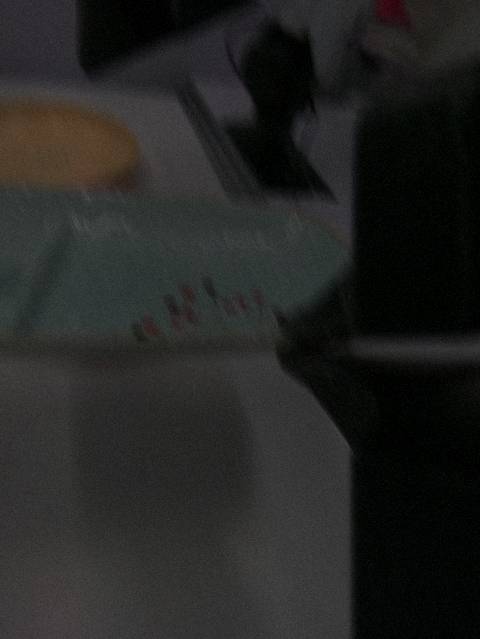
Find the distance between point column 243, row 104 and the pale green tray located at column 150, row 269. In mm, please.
623 mm.

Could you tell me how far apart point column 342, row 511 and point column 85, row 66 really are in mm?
361 mm.

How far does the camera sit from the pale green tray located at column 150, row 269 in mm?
196 mm.

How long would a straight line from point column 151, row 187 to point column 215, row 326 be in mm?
352 mm.

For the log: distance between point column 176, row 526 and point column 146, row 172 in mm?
417 mm.

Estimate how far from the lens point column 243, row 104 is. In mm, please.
696 mm.

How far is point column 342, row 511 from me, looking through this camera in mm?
255 mm.

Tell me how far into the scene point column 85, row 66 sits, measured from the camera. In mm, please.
283 mm.

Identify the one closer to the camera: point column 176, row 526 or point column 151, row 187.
Point column 176, row 526.

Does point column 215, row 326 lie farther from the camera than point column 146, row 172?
No.

